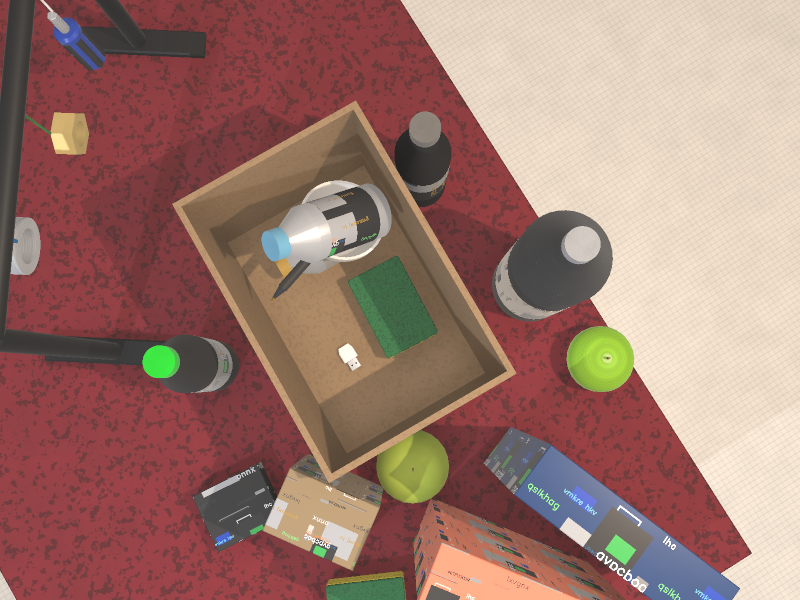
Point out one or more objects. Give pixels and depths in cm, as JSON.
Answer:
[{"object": "nut", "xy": [69, 133], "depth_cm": 81.2}]

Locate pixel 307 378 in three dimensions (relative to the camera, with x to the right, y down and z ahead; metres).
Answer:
(-0.109, 0.092, 1.021)

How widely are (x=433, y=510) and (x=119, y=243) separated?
487 millimetres

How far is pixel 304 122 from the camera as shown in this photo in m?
1.05

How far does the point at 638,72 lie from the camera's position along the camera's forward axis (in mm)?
1805

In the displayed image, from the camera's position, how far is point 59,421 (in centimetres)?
102.1

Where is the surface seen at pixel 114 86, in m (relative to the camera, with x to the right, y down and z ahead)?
(-0.348, -0.260, 1.058)

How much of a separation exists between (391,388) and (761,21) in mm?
1298

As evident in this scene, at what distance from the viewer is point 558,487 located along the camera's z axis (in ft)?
2.42

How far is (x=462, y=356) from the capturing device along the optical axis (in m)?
1.02

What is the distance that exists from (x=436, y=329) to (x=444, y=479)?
16.9 centimetres

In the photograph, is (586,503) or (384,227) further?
(384,227)

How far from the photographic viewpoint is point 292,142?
2.709 feet

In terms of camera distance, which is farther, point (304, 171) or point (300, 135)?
point (304, 171)

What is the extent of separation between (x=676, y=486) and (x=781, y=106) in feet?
3.62

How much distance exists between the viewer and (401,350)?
3.265 ft

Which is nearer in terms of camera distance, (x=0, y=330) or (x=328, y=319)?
(x=0, y=330)

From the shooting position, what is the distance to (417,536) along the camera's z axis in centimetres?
98.3
